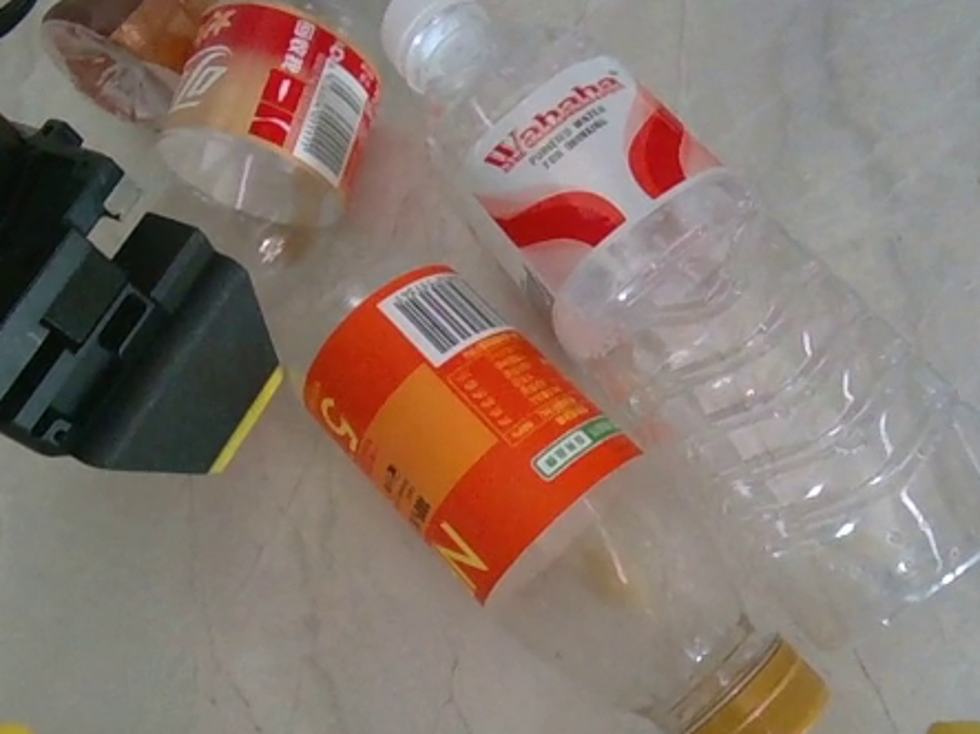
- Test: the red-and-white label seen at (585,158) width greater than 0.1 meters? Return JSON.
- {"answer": false}
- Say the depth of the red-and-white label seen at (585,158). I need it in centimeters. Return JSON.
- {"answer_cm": 21.5}
